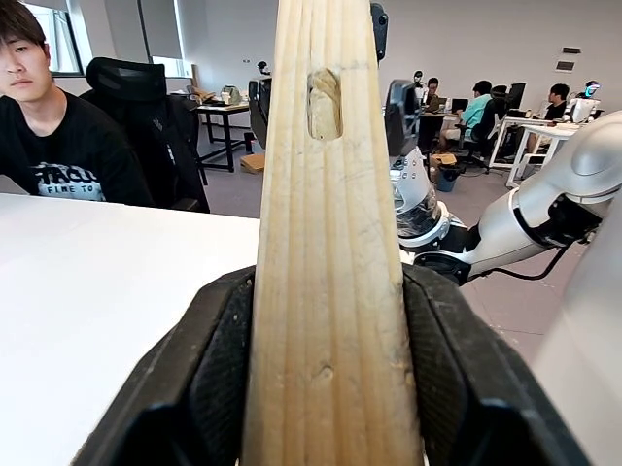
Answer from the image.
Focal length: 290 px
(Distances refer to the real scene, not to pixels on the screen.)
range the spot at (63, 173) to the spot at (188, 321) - 1082 mm
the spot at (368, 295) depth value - 75 mm
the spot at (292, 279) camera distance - 79 mm
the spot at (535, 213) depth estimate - 316 mm
